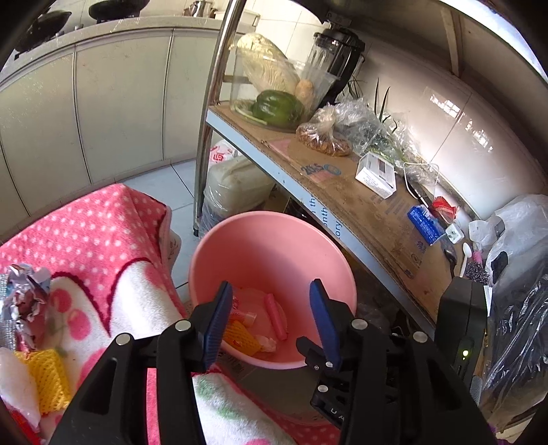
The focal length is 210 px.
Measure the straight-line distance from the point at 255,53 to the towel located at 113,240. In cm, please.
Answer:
~41.4 cm
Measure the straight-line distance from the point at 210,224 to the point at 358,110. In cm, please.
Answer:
~51.3 cm
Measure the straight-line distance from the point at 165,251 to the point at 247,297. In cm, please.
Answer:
~23.8 cm
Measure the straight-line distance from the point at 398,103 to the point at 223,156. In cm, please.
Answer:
~68.3 cm
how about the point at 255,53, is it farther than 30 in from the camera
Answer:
No
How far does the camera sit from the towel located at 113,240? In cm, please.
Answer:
~17.9 cm
